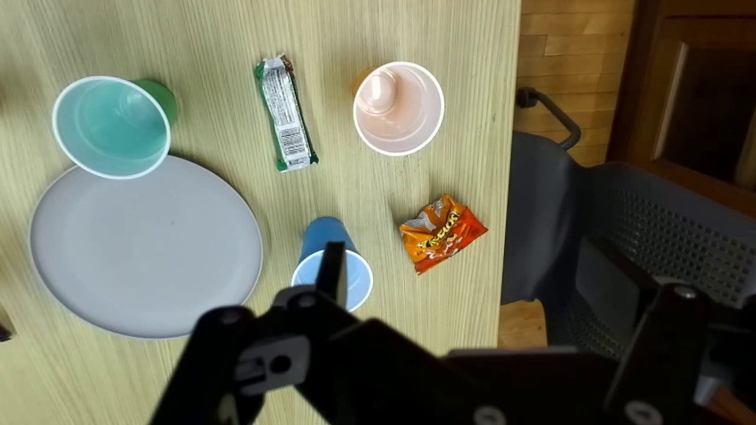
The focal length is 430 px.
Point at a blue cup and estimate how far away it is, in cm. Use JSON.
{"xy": [326, 231], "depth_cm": 56.5}
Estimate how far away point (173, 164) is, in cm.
51.8
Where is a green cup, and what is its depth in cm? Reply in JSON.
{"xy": [114, 113], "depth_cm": 45.4}
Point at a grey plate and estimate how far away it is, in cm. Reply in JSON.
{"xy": [145, 242], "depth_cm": 55.3}
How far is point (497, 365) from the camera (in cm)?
9.3
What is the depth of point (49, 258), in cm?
53.5
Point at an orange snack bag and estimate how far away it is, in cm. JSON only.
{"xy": [445, 229], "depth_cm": 59.2}
